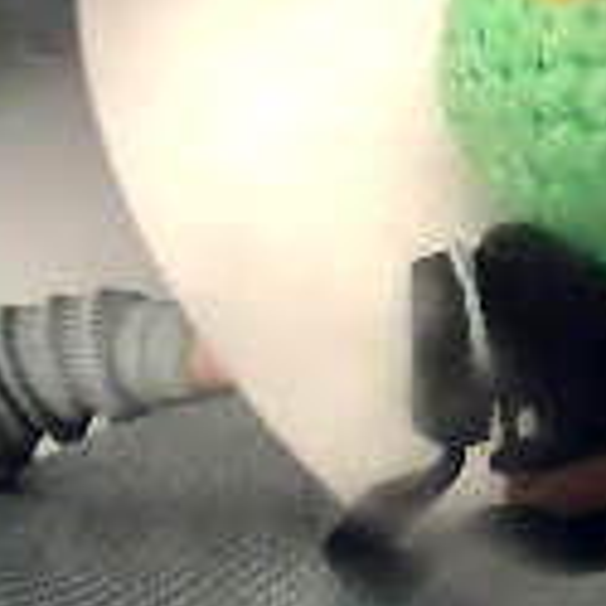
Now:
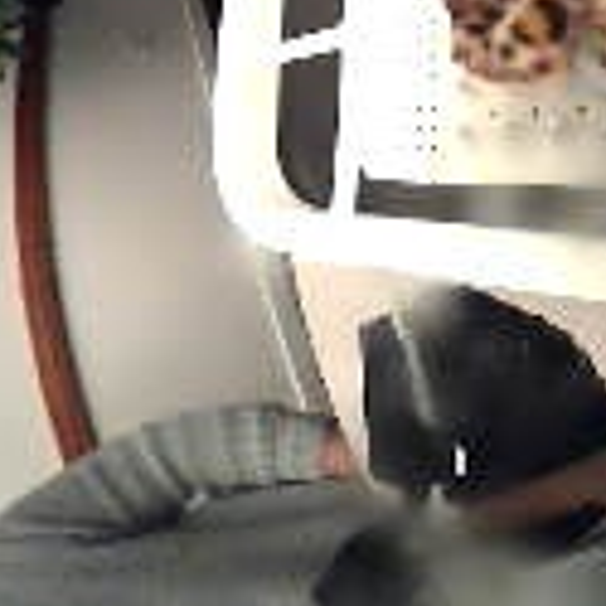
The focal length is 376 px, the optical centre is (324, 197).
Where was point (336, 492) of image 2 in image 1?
[200, 401]
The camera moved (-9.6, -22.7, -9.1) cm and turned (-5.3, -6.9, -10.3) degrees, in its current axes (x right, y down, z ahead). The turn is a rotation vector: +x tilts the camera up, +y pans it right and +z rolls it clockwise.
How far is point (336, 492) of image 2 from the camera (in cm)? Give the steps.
Match in image 1: (200, 401)
Lens distortion: too large to triangulate
Depth by eye ≈ 35.7 cm
